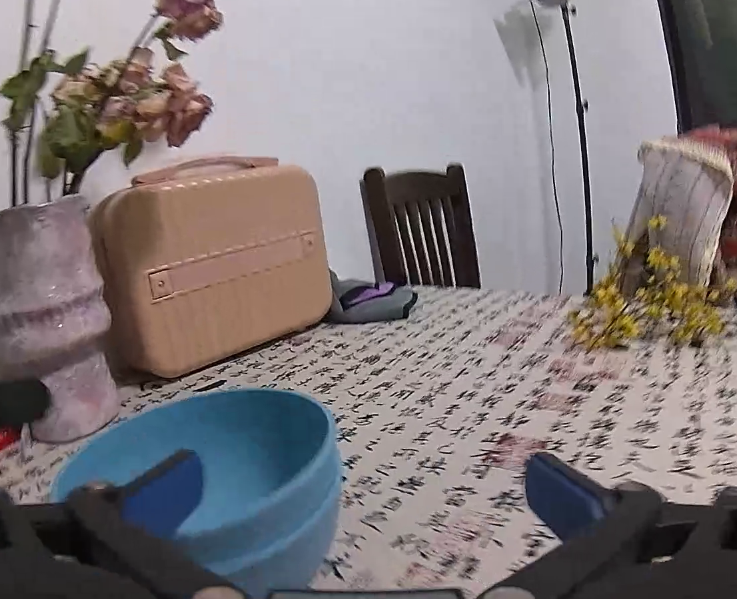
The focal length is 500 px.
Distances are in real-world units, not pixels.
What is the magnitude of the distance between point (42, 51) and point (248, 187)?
336 millimetres

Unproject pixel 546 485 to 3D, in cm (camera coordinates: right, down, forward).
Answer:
(4.7, 4.8, 11.7)

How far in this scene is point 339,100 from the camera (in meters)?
1.03

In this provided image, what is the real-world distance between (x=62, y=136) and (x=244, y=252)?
0.29m

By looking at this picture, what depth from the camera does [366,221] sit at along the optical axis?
1.11 metres

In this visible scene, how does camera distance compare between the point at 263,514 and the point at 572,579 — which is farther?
the point at 263,514

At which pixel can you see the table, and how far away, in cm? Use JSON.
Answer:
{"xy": [631, 390], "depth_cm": 42.8}

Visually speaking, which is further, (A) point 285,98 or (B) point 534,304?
(A) point 285,98

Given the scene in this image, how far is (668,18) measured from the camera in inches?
60.75

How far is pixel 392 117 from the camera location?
1.18 metres

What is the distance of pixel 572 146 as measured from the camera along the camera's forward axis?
1740mm

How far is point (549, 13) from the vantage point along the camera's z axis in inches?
64.40

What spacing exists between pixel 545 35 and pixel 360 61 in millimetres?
1060

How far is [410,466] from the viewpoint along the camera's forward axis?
361mm

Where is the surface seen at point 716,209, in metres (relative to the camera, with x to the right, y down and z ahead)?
(0.755, -0.212, 0.877)

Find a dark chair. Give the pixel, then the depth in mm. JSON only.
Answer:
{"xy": [424, 230], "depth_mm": 1231}

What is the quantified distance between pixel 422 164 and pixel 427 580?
116.4 cm

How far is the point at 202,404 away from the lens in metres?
0.30

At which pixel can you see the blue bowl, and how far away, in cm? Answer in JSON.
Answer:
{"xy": [230, 457], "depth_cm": 29.8}

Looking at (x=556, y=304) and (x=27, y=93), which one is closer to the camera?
(x=27, y=93)
